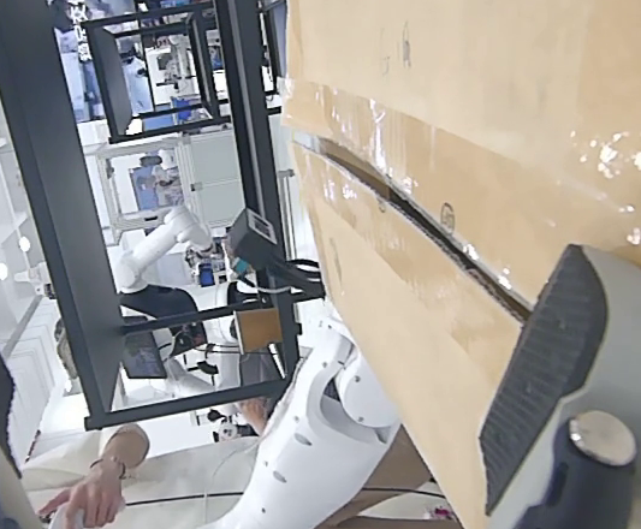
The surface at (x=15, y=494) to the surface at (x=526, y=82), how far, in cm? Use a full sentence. Going straight from the surface at (x=15, y=494) to the surface at (x=526, y=82) covers 11.7 centimeters.
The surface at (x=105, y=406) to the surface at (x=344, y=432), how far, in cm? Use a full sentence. Going straight from the surface at (x=105, y=406) to the surface at (x=344, y=432) covers 49.3 centimeters.
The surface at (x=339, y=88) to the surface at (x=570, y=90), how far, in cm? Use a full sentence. Going straight from the surface at (x=339, y=88) to the surface at (x=570, y=90) covers 16.8 centimeters.
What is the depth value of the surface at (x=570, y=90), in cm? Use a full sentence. The estimated depth of the surface at (x=570, y=90) from the camera is 10.8 centimeters.
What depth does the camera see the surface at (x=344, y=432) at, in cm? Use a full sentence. In this image, the depth of the surface at (x=344, y=432) is roughly 55.8 centimeters.
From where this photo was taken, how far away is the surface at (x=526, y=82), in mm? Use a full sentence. The surface at (x=526, y=82) lies at roughly 122 millimeters from the camera.
